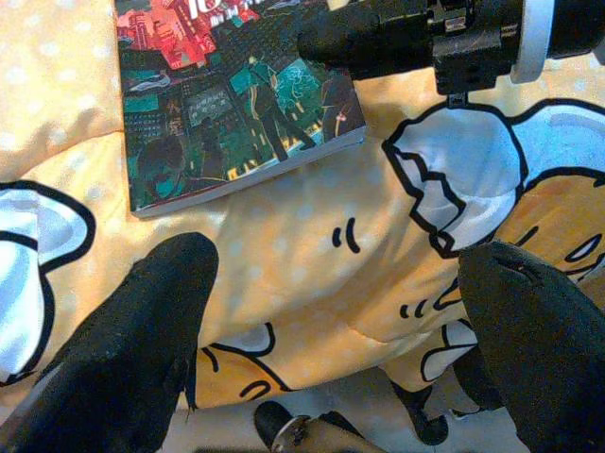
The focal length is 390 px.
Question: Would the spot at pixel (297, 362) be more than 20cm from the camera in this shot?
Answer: Yes

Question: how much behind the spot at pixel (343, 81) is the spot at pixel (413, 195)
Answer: About 6.0cm

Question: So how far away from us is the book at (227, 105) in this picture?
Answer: About 22.8cm

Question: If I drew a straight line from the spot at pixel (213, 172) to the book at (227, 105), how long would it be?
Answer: About 4.3cm

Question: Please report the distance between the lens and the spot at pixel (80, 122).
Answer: About 24.4cm

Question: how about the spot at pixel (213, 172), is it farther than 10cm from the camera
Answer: Yes

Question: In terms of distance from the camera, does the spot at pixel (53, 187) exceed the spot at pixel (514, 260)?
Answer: Yes

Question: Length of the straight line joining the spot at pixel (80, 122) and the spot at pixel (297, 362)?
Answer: About 28.8cm

